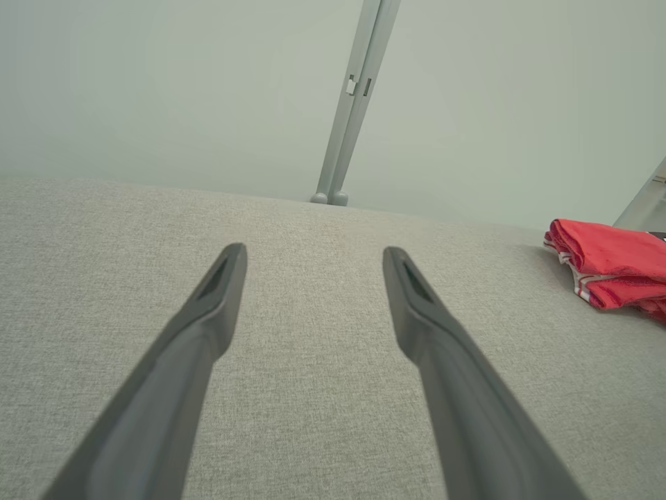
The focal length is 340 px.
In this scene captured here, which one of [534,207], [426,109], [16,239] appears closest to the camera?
[16,239]

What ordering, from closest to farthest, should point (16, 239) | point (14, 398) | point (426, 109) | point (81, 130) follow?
1. point (14, 398)
2. point (16, 239)
3. point (81, 130)
4. point (426, 109)

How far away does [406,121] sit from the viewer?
0.741 m

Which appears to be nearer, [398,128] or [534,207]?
[398,128]

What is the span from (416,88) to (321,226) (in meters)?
0.463

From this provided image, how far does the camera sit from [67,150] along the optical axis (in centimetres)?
58.2

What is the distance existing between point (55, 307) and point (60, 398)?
0.073 m

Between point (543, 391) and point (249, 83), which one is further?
point (249, 83)

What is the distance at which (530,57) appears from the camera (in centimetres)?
72.0

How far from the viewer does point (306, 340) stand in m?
0.257

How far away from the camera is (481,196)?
2.980ft

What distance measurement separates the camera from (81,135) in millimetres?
576

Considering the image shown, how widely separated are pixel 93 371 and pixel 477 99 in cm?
82.6

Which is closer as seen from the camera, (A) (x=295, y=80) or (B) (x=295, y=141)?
(A) (x=295, y=80)

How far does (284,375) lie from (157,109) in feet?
1.883

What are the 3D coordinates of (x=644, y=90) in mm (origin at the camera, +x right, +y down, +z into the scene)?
(751, -384, 829)

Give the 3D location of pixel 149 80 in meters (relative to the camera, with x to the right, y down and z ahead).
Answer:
(-0.322, -0.301, 0.556)

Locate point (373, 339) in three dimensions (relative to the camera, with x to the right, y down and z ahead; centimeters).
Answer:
(3.3, 7.1, 27.6)

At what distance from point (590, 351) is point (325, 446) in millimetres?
293

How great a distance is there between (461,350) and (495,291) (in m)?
0.345

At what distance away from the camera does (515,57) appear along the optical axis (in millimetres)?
714

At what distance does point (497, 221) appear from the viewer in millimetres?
972

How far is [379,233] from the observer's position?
0.426 meters
